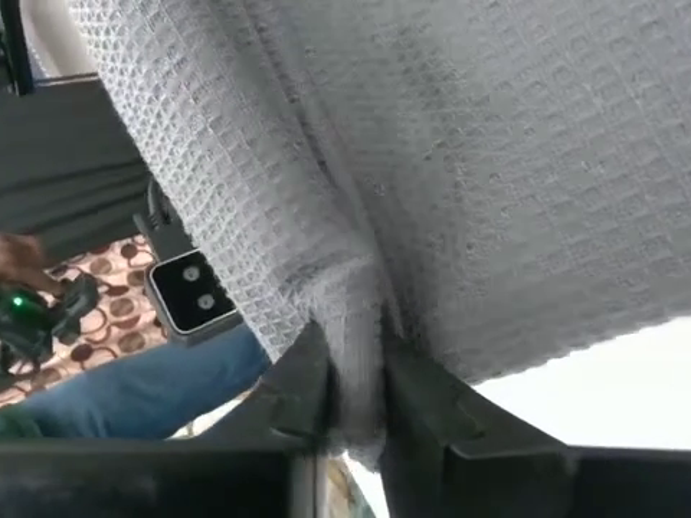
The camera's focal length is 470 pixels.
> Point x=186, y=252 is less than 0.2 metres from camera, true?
no
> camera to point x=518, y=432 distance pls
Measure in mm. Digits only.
63
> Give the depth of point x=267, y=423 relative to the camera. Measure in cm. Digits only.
6
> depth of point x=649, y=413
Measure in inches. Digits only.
4
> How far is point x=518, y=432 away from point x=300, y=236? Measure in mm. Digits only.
52
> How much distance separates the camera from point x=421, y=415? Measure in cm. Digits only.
7
